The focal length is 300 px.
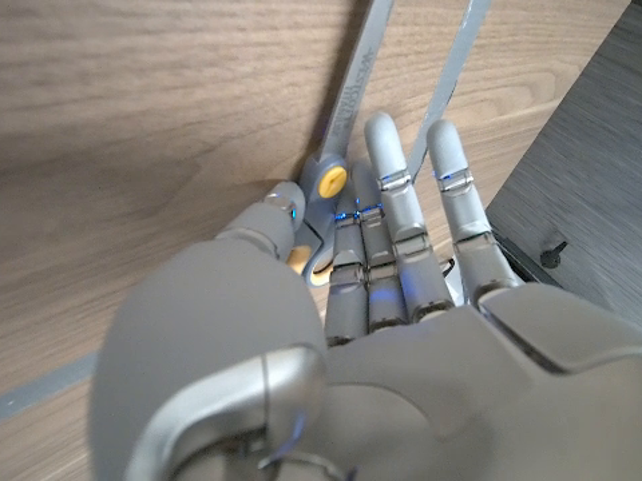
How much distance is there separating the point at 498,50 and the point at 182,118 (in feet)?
0.552

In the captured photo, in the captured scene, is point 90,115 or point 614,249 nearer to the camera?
point 90,115

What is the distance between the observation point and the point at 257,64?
10.0 cm

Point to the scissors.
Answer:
(357,80)

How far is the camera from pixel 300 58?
10.6cm

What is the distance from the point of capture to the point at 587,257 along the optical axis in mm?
1170

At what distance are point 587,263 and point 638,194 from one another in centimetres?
29.0

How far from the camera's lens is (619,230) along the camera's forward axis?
1.087m

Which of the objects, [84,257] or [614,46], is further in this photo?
[614,46]

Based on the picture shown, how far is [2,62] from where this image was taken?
7.0 centimetres

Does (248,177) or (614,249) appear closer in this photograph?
(248,177)

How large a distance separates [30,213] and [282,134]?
8.2 centimetres

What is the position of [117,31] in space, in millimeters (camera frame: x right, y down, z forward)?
(-49, -47, 77)

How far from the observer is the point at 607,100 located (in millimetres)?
1089

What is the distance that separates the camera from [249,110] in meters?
0.108

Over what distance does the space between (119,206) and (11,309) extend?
4.8 centimetres

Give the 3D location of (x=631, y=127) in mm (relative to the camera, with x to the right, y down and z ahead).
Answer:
(1154, -385, 1041)

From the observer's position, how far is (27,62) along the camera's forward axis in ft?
0.237
